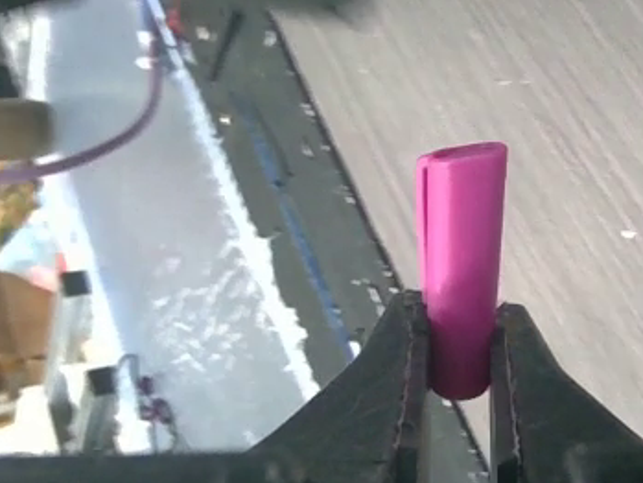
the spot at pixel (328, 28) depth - 40.0 cm.
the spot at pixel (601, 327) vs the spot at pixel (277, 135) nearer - The spot at pixel (601, 327).
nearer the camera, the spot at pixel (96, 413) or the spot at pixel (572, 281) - The spot at pixel (572, 281).
